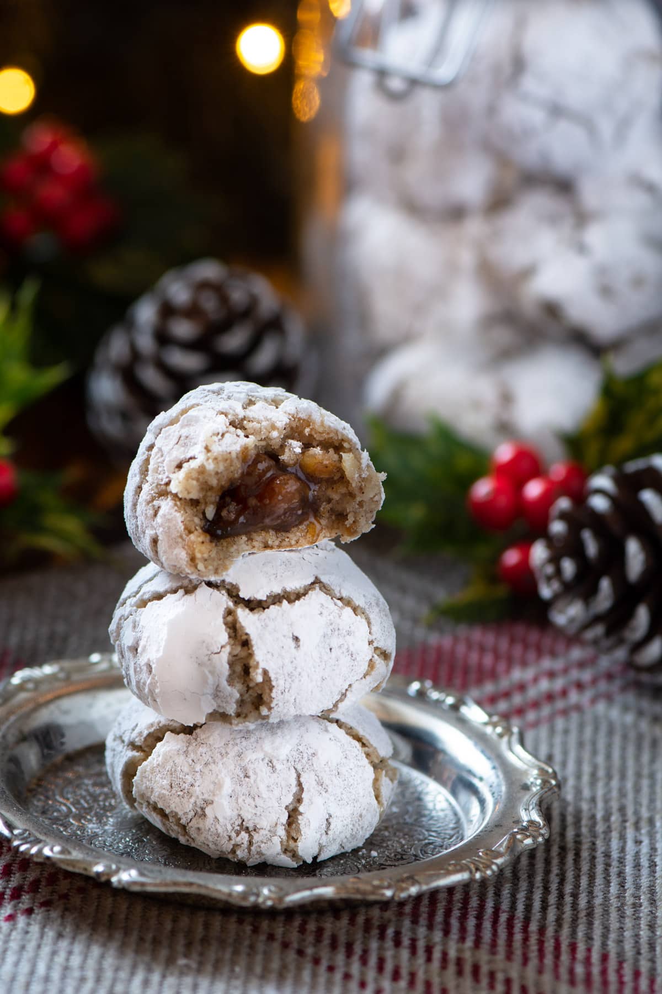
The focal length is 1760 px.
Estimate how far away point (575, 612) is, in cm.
33.9
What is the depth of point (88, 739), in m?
0.293
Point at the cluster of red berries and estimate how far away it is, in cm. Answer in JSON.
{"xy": [521, 501], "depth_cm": 37.6}
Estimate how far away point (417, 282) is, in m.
0.442
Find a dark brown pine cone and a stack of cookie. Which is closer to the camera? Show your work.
Dark brown pine cone: at (191, 349), depth ≈ 45.4 cm
Stack of cookie: at (253, 633), depth ≈ 25.7 cm
Compare the depths: 25.7 < 45.4
Closer to the camera: stack of cookie
